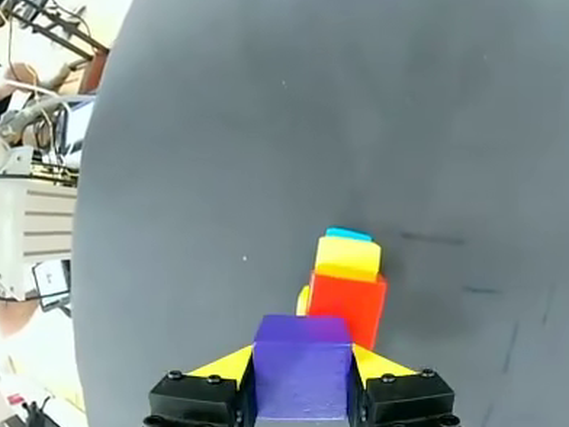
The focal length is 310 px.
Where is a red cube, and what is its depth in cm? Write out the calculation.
Position in the image: (347, 308)
Edge pixels: (309, 305), (381, 313)
Size in pixels = sqrt((381 - 309)^2 + (313 - 305)^2) = 72 px
Actual size ≈ 2.9 cm
Distance from the camera = focal length * actual size / size in pixels = 310 * 2.9 / 72 = 12.5 cm
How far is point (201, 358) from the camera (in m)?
0.254
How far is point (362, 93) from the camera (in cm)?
22.9
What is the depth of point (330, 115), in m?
0.233
